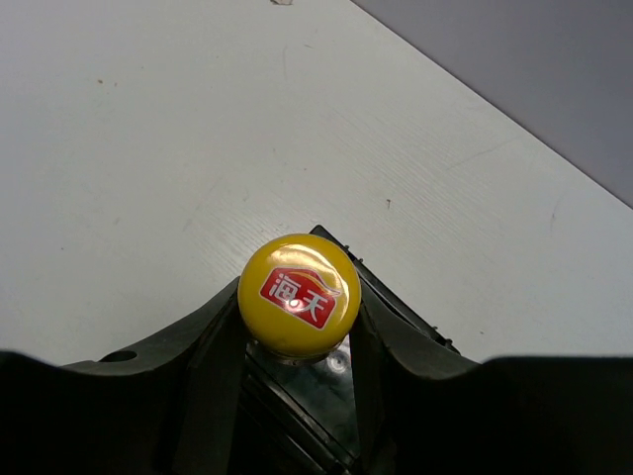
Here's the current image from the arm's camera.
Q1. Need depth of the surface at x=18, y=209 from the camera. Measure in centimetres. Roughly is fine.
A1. 35 cm

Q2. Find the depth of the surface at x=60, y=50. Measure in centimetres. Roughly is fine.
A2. 39 cm

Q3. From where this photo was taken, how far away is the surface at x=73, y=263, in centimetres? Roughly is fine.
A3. 34 cm

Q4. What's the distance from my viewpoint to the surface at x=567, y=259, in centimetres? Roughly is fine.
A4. 38 cm

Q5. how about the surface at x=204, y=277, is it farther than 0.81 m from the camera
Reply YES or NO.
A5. NO

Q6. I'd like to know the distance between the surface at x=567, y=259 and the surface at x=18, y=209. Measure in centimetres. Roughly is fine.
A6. 53 cm

